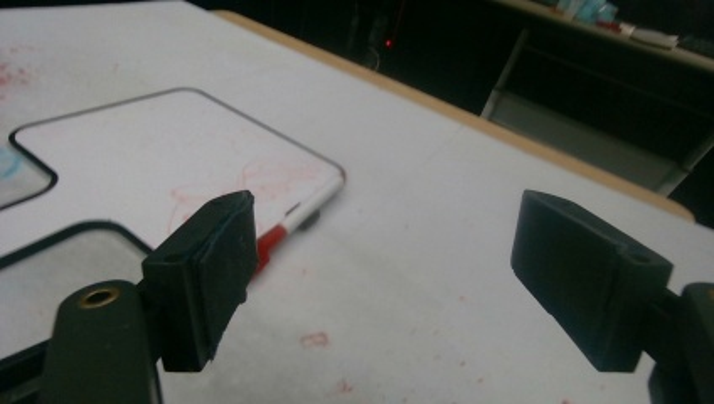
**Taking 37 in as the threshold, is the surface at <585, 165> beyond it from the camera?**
No.

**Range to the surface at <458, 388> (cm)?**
18.6

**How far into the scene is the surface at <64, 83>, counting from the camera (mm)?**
334

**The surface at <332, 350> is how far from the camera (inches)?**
7.4

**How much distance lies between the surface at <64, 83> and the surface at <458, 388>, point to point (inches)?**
16.1

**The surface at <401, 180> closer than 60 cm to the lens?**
Yes.

